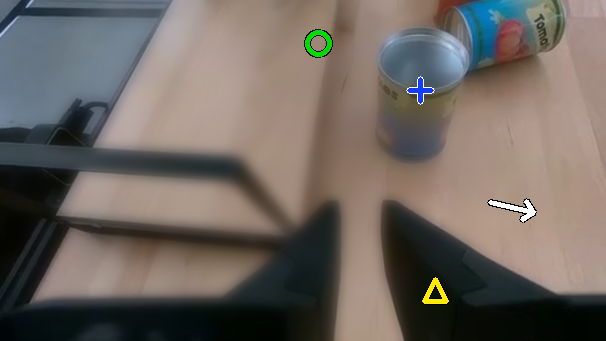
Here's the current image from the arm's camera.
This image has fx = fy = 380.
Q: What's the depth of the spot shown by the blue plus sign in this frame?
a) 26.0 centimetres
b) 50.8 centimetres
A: a) 26.0 centimetres
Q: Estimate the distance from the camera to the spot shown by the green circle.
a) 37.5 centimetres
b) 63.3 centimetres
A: a) 37.5 centimetres
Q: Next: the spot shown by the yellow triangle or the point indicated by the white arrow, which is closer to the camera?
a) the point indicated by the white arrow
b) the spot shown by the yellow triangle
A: b) the spot shown by the yellow triangle
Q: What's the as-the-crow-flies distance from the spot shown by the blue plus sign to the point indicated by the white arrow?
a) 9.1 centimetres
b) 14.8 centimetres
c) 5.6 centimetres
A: b) 14.8 centimetres
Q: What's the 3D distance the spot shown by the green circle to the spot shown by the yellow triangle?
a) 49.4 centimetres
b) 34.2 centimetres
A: b) 34.2 centimetres
